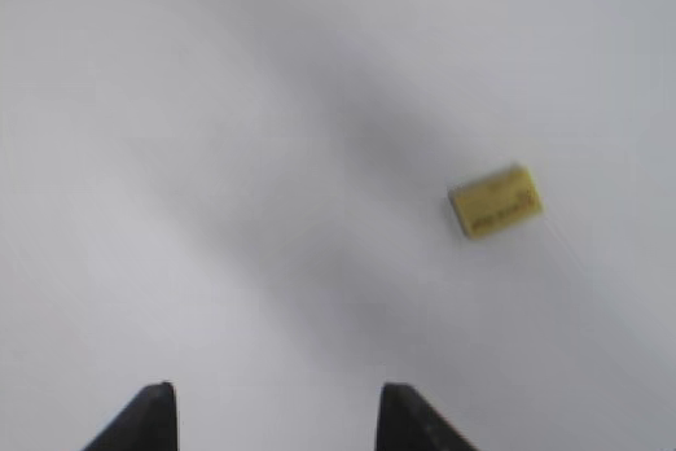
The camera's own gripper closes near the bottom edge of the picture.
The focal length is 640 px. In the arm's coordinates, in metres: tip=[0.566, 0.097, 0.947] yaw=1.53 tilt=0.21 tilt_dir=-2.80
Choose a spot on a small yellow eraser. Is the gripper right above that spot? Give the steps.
Small yellow eraser: at (492, 204)
Going straight down, the gripper lands at: (299, 272)
Error right in the image ≈ 0.081 m
Error up in the image ≈ 0.033 m
Image right, in the arm's axes = (cos(yaw), sin(yaw)) = (cos(1.53), sin(1.53)) = (0.041, 0.999)
Image up, in the arm's axes = (-sin(yaw), cos(yaw)) = (-0.999, 0.041)
Move = error right × image right + error up × image up = 0.081 × (0.041, 0.999) + 0.033 × (-0.999, 0.041) = (-0.030, 0.082) m
New position = tip + move = (0.566, 0.097) + (-0.030, 0.082) = (0.536, 0.179) m
Length of the move = √((-0.030)² + 0.082²) = 0.087 m
Lined up (within 0.02 m)? 0.087 ≥ 0.02, so no
